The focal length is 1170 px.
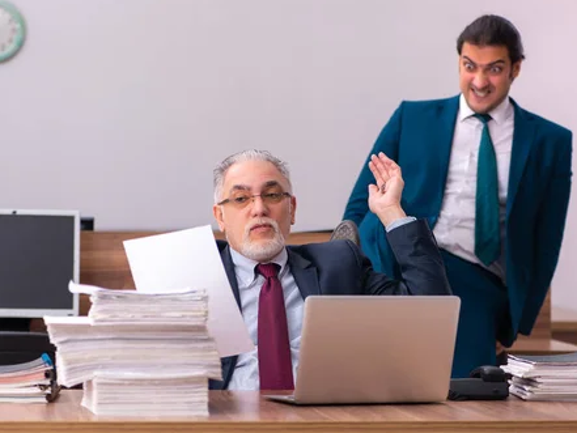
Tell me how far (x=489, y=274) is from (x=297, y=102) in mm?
3131

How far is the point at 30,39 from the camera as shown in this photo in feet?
20.1

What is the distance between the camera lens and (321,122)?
6351mm

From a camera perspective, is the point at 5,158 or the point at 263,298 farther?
the point at 5,158

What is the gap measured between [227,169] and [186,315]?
91 cm

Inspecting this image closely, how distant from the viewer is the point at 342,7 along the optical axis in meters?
6.37

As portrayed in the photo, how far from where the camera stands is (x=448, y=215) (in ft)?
10.8

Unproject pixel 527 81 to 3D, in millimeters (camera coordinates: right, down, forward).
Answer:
(1341, -755, 6570)

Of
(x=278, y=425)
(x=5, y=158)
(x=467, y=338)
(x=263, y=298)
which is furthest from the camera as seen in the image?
(x=5, y=158)

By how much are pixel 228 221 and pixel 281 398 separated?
735 mm

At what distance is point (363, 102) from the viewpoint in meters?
6.39

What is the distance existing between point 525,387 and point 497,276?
1.28 metres

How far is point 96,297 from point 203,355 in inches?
7.2

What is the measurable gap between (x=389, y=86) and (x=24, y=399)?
480cm

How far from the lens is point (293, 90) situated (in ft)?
20.8

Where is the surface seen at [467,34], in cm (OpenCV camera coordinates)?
(50, -51, 326)

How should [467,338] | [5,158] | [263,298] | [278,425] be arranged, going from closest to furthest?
[278,425] < [263,298] < [467,338] < [5,158]

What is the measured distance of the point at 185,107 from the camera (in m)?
6.23

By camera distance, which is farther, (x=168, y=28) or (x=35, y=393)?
(x=168, y=28)

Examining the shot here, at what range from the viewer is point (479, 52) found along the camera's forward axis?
322 cm

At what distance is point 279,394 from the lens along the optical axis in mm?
2045

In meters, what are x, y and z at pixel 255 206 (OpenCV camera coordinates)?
(-0.07, -0.02, 2.56)

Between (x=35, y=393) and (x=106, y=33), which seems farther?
(x=106, y=33)
